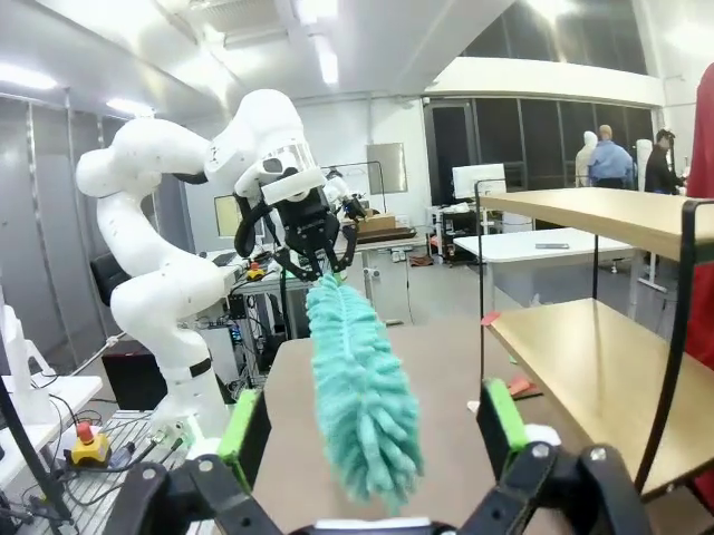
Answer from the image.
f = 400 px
what is the distance from camera to point column 118, row 246 minus the distance to the duster at column 364, row 391
[A] 0.710 meters [B] 0.481 meters [C] 1.047 meters [D] 1.545 meters
B
For the log: distance between the duster at column 364, row 391 and the shelf at column 602, row 379?
[A] 0.189 meters [B] 0.403 meters [C] 0.276 meters
C
Range to point column 30, row 425?
[A] 0.214 meters [B] 0.384 meters [C] 0.688 meters
C
Can you tell me which is farther away, point column 590, row 46 or the shelf at column 602, row 379?
[A] the shelf at column 602, row 379 [B] point column 590, row 46
B
